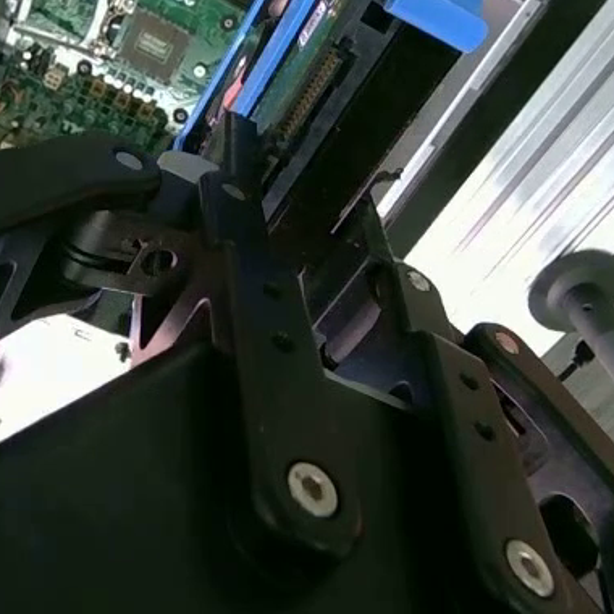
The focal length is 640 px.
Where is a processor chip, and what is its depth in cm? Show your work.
Position in the image: (152, 44)
Edges: (126, 34), (180, 60)
Size in pixels = √((180 - 126)² + (60 - 34)²) = 60 px
Physical size ≈ 4.0 cm
Depth = focal length × physical size / size in pixels = 640 × 4.0 / 60 = 42.7 cm
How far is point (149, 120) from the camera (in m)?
0.462
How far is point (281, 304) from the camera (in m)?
0.090
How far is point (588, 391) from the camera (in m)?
1.763
